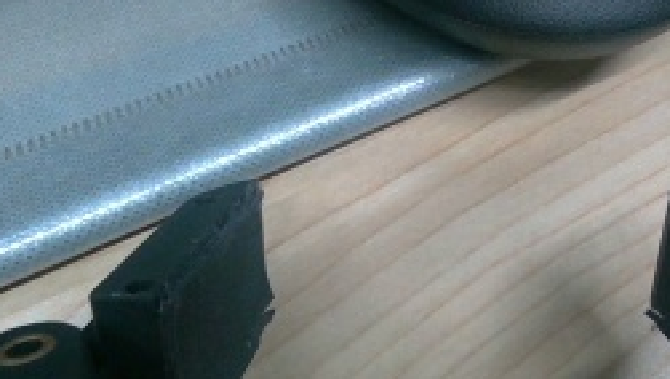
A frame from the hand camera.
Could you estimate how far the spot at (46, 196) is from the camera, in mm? The spot at (46, 196) sits about 119 millimeters away.
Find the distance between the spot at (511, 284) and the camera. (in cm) About 11.0 centimeters.
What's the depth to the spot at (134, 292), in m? Depth: 0.067 meters.
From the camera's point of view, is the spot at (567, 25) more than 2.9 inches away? yes
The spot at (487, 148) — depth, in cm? The depth is 12.8 centimeters.
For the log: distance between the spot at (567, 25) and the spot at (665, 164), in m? That's roughly 0.043 meters.
